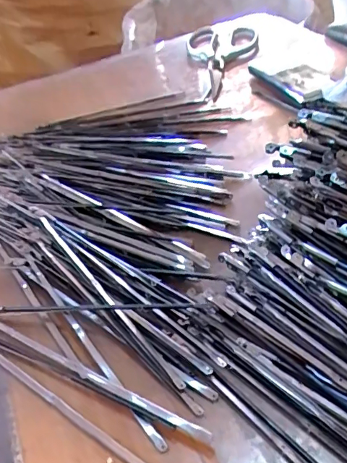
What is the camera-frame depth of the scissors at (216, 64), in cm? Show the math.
Edge pixels: (212, 27), (212, 101)
Physical size across the view ≈ 9.2 cm
Size in the image = 101 - 27 = 74 px
Focal length ≈ 460 px
Distance from the camera = focal length · physical size / size in the image = 460 · 9.2 / 74 = 57.2 cm
